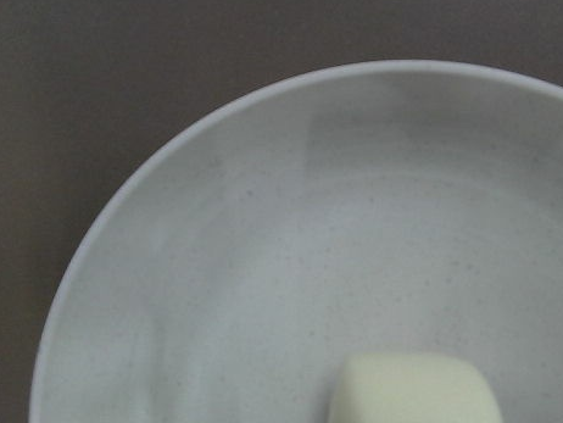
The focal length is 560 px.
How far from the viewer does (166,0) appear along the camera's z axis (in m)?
0.177

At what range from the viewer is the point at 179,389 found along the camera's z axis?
6.73 inches

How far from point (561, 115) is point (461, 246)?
0.044 metres

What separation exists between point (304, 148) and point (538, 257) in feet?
0.231

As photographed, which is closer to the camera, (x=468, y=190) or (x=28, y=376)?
(x=468, y=190)

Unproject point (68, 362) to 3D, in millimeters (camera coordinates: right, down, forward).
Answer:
(-57, 41, 157)

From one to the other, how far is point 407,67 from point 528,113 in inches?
1.25

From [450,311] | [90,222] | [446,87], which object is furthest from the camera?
[90,222]

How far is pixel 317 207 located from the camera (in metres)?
0.163

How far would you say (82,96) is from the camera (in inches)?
7.28

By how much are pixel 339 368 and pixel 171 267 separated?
57mm

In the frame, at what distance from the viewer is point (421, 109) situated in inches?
5.65

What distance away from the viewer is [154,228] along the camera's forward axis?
159 millimetres

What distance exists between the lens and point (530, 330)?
15.2 centimetres

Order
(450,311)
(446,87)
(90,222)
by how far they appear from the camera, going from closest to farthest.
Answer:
(446,87)
(450,311)
(90,222)

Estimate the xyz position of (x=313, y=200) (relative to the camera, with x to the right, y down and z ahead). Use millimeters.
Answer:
(9, -3, 163)

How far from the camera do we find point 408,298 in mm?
160

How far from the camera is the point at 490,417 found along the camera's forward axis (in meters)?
0.146

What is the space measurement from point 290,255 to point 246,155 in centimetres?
3.2

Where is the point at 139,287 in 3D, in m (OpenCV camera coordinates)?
(-0.040, 0.021, 0.163)

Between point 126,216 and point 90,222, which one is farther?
point 90,222

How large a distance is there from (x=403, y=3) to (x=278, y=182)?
0.208 ft
